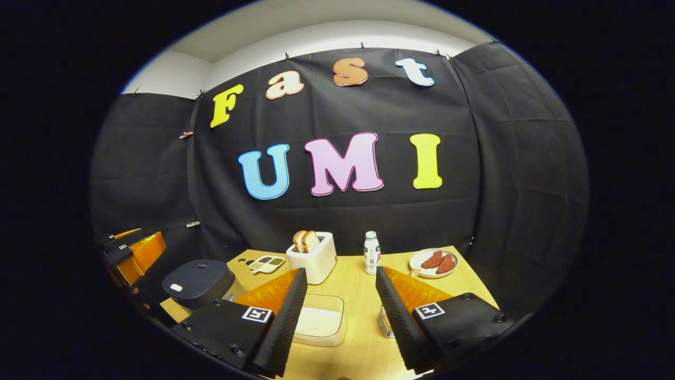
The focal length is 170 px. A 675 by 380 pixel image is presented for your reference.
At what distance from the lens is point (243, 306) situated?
6.4 centimetres

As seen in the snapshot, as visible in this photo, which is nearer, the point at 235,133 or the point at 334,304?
the point at 334,304

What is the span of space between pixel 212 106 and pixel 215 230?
993 mm

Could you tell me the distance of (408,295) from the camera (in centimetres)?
8.5

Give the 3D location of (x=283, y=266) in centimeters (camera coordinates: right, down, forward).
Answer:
(-25.3, 37.0, 67.4)

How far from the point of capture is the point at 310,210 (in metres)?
0.841

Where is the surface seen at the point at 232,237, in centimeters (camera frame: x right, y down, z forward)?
(-67.5, 30.8, 88.3)

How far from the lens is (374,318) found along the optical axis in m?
0.336

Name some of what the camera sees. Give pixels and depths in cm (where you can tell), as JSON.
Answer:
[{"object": "small ribbed metal-looking chopstick holder", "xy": [385, 322]}, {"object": "yellow wooden counter", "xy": [364, 306], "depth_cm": 39.5}, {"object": "white plastic bottle", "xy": [371, 253], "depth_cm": 55.4}]

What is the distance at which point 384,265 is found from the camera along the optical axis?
621 millimetres

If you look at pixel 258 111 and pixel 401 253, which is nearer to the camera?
pixel 401 253

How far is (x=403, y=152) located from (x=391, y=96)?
36.2 centimetres

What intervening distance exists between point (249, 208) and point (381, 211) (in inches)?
28.65

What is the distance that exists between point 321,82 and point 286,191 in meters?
0.734

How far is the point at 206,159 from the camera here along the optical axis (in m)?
0.807

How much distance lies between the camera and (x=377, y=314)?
350mm

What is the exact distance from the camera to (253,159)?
2.733 ft
